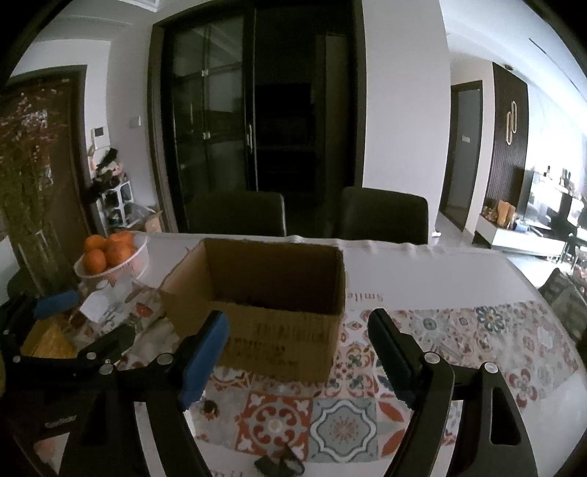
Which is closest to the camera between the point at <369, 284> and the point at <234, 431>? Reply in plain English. The point at <234, 431> is the nearer one.
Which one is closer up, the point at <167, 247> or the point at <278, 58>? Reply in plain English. That's the point at <167, 247>.
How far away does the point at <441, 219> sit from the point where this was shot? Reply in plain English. The point at <441, 219> sits about 277.0 cm away.
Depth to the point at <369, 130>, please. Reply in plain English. I'd say 117.9 cm.
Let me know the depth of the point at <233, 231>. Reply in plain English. 75.4 cm from the camera.
